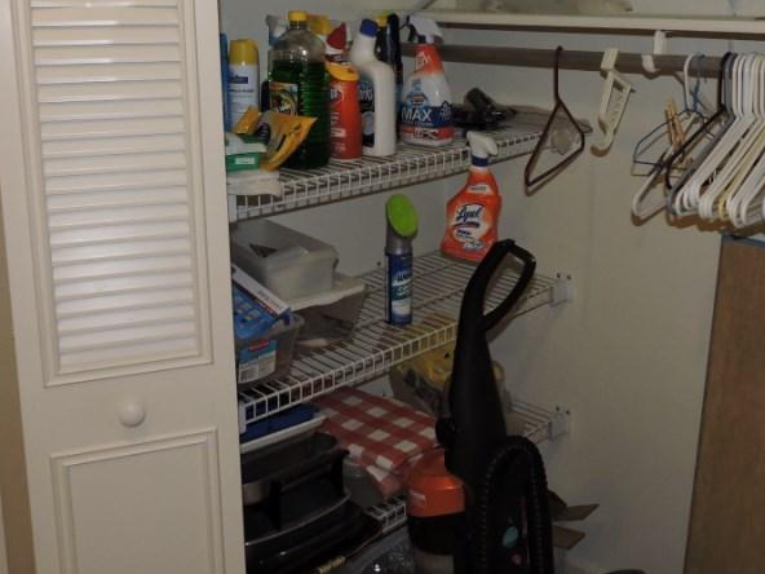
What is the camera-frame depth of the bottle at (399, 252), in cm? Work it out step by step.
Opposite edges: (402, 193), (401, 327)
Physical size parallel to the image plane ≈ 28.8 cm
Size in pixels = √((402 − 401)² + (327 − 193)²) = 134 px
Focal length ≈ 920 px
Depth = focal length × physical size ÷ size in pixels = 920 × 28.8 ÷ 134 = 197.7 cm
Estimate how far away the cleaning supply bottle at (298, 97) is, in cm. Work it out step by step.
Opposite edges: (298, 10), (298, 170)
Physical size parallel to the image plane ≈ 31.2 cm
Size in pixels = 170 − 10 = 160 px
Depth = focal length × physical size ÷ size in pixels = 920 × 31.2 ÷ 160 = 179.4 cm
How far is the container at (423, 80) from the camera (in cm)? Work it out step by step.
Opposite edges: (420, 15), (428, 146)
Physical size parallel to the image plane ≈ 28.6 cm
Size in pixels = √((428 − 420)² + (146 − 15)²) = 131 px
Depth = focal length × physical size ÷ size in pixels = 920 × 28.6 ÷ 131 = 200.9 cm
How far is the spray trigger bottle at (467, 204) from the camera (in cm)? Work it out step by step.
Opposite edges: (483, 133), (466, 261)
Physical size parallel to the image plane ≈ 27.6 cm
Size in pixels = √((483 − 466)² + (261 − 133)²) = 129 px
Depth = focal length × physical size ÷ size in pixels = 920 × 27.6 ÷ 129 = 196.8 cm
